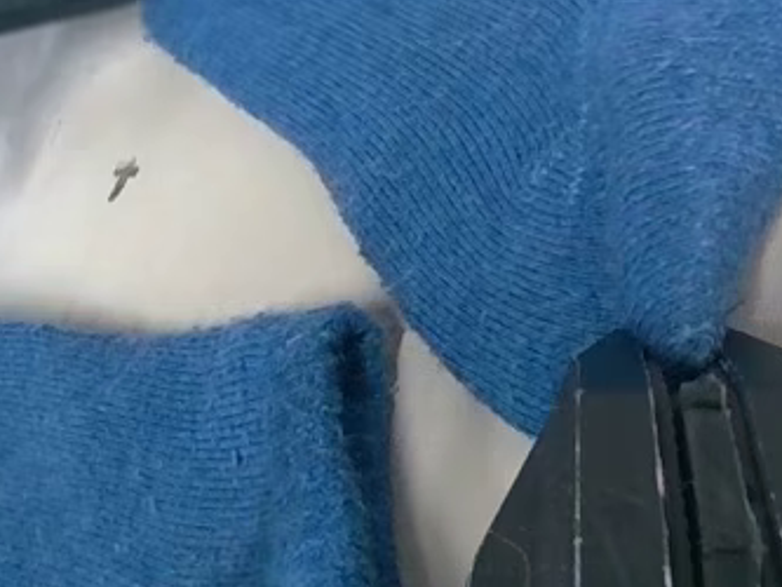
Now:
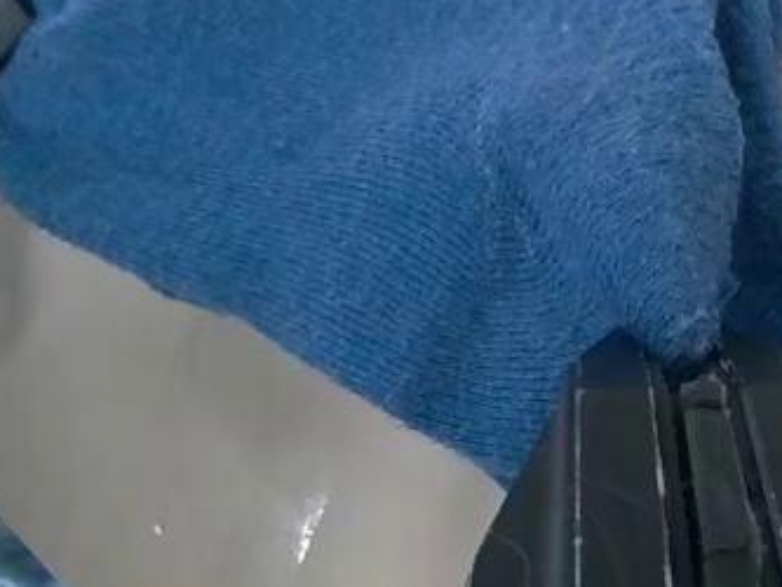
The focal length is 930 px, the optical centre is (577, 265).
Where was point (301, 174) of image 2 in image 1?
moved
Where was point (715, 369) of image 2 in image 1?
on the gripper
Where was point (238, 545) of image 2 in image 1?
out of view
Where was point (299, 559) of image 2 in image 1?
out of view
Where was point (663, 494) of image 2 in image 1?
on the gripper
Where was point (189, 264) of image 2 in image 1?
moved
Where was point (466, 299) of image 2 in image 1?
moved
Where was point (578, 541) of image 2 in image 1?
on the gripper
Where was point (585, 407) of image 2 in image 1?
on the gripper
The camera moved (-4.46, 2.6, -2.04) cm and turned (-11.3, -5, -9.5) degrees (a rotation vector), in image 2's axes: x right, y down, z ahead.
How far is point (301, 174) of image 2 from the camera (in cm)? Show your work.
Same point in image 1: it moved, so can't triangulate
Depth by eye ≈ 13.3 cm
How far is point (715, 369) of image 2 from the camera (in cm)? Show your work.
Same point in image 1: it moves with the camera, so can't triangulate
Depth by eye ≈ 8.3 cm
